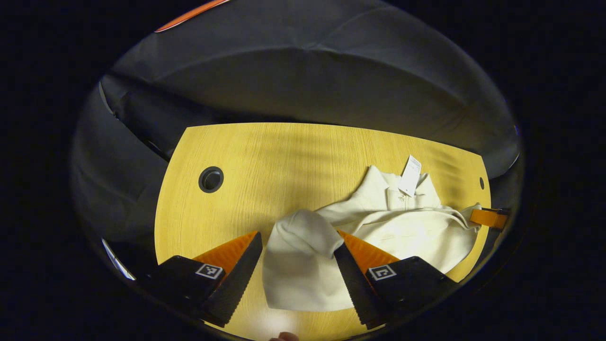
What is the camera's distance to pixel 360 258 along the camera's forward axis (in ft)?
0.286

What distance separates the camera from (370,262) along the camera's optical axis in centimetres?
8.0

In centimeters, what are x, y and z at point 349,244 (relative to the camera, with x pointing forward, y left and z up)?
(11.4, -4.1, -6.9)

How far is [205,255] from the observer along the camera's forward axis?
7.9 cm

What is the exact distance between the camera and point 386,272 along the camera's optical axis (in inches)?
2.27

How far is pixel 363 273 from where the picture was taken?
2.69 inches

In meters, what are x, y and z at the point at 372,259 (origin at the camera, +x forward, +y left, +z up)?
(0.084, -0.050, -0.069)

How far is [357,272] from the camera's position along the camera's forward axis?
2.97 inches

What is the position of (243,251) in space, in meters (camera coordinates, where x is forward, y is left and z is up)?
(0.097, 0.045, -0.069)

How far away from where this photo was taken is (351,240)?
121 millimetres

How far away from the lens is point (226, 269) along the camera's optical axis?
0.068 metres

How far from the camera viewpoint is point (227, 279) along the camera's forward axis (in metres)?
0.058
